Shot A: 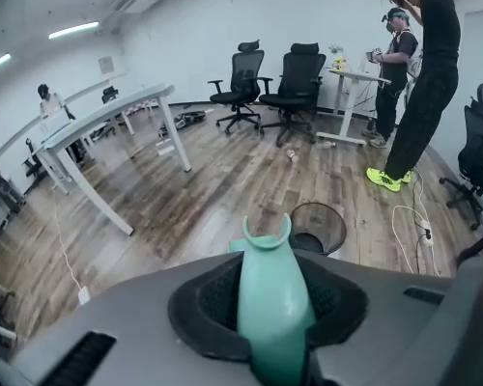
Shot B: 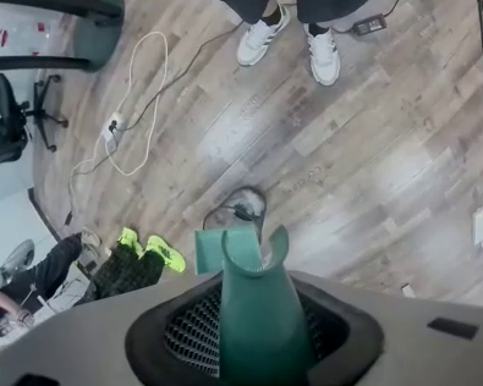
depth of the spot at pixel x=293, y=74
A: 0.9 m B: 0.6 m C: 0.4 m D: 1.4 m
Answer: B
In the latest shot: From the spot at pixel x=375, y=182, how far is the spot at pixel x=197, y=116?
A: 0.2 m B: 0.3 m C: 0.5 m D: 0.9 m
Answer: D
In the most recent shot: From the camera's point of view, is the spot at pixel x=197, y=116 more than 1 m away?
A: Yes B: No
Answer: B
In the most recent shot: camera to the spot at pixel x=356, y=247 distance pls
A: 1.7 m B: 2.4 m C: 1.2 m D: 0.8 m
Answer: D
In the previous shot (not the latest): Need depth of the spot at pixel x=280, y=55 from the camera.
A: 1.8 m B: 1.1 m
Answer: A
